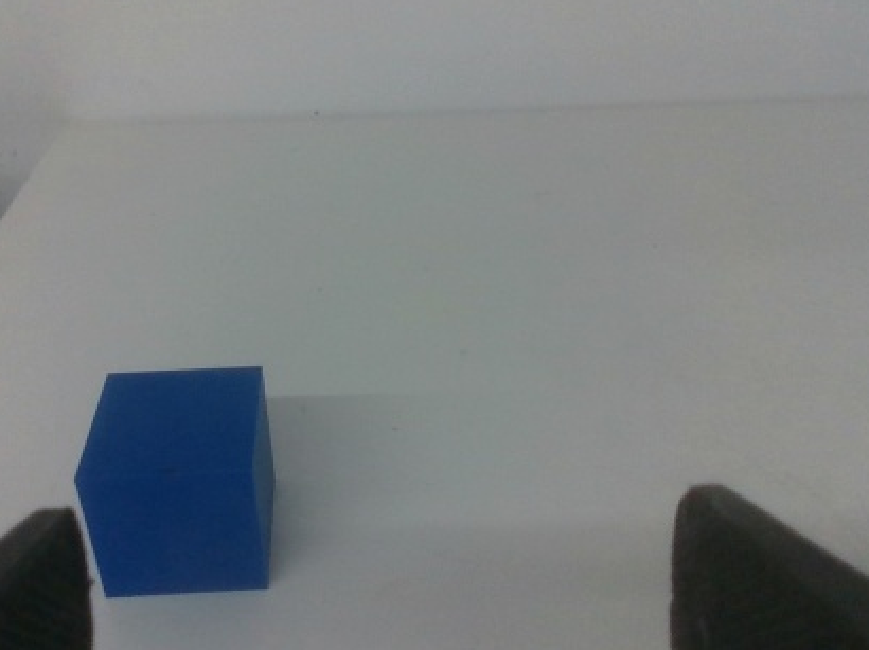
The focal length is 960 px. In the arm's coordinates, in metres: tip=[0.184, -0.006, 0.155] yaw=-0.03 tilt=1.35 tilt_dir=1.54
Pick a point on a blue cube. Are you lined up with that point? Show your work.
Blue cube: at (174, 479)
Spot straight below the gripper: below the picture
Gap right in the picture ≈ -0.056 m
Gap up in the picture ≈ 0.117 m
Picture right, in the arm's axes = (cos(yaw), sin(yaw)) = (cos(-0.03), sin(-0.03)) = (1.000, -0.030)
Picture up, in the arm's axes = (-sin(yaw), cos(yaw)) = (0.030, 1.000)
Move = gap right · picture right + gap up · picture up = -0.056 · (1.000, -0.030) + 0.117 · (0.030, 1.000) = (-0.052, 0.119) m
Goal = tip + move = (0.184, -0.006) + (-0.052, 0.119) = (0.132, 0.113) m
Length of the move = √((-0.052)² + 0.119²) = 0.130 m
Lined up (within 0.02 m)? 0.130 ≥ 0.02, so no
